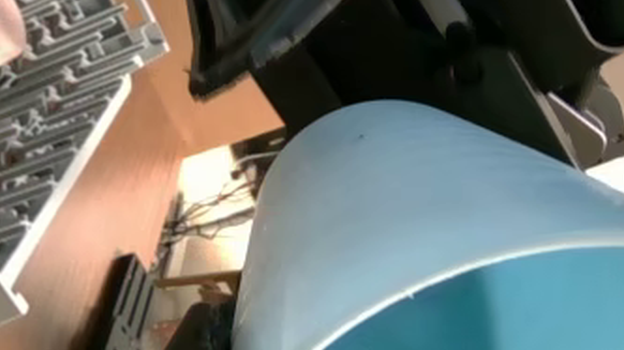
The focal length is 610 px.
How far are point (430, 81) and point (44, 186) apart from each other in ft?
1.348

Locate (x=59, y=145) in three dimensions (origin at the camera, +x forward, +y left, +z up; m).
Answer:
(0.558, 0.243, 0.028)

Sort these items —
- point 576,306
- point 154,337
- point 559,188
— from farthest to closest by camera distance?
point 154,337
point 576,306
point 559,188

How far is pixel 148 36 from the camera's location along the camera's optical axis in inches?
29.08

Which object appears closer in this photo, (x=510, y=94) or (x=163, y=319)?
(x=510, y=94)

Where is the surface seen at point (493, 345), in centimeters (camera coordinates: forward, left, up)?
(12.6, -3.4, -3.2)

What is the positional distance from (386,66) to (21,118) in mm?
440

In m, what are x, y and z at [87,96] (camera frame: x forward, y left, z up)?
(0.625, 0.242, 0.084)

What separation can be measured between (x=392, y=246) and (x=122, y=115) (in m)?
0.814

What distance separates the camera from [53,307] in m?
0.566

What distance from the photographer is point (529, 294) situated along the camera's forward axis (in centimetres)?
12.3

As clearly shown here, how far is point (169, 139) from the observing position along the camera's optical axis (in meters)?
0.970

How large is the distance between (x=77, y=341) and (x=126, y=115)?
1.175 ft

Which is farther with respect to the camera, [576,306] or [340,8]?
[340,8]

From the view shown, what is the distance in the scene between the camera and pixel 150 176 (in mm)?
864

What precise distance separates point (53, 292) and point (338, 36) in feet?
1.618

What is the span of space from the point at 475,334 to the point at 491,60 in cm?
7.4

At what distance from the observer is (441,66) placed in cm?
17.9

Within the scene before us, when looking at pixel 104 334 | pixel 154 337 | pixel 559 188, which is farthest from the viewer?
pixel 154 337

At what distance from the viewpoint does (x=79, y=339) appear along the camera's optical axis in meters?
0.595

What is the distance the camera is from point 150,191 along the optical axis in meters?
0.850

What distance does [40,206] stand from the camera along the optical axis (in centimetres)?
48.2

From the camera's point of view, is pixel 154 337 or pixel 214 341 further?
pixel 154 337
